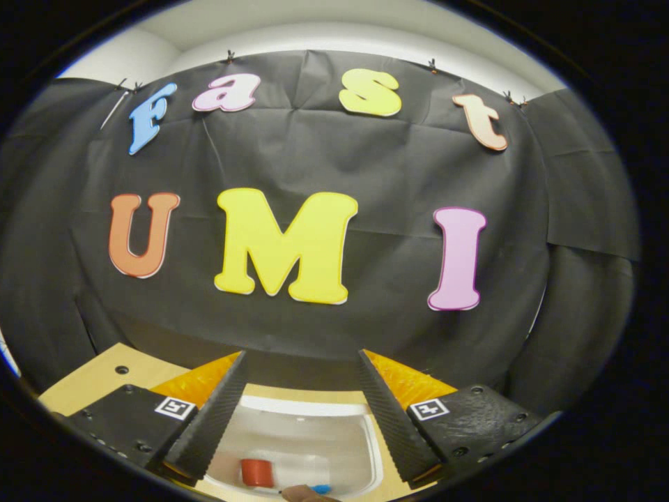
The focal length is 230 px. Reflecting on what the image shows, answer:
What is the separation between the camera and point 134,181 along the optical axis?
0.468 meters

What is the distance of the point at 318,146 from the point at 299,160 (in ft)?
0.220

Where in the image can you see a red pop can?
(256, 472)

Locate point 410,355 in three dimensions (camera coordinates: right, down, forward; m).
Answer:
(0.230, 0.333, 0.552)

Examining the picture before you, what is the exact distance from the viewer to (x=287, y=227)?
51.4cm

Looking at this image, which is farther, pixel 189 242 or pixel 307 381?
pixel 307 381

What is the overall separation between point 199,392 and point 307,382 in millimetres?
615

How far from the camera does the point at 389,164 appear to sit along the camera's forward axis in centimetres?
52.6

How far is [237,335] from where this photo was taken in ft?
1.701

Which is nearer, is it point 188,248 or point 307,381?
point 188,248

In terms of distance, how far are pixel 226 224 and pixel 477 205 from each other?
0.668 meters

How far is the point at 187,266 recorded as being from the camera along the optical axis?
50.1 centimetres

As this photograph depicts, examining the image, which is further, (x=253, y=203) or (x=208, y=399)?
(x=253, y=203)

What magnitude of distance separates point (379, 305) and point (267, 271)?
29.1 centimetres

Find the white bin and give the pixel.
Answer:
(304,436)

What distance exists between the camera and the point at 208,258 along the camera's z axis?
0.507 meters

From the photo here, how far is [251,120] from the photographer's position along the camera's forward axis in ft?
1.642

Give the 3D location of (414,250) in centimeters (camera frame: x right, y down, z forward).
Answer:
(19.7, -0.2, 52.6)

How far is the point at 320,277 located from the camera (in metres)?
0.526
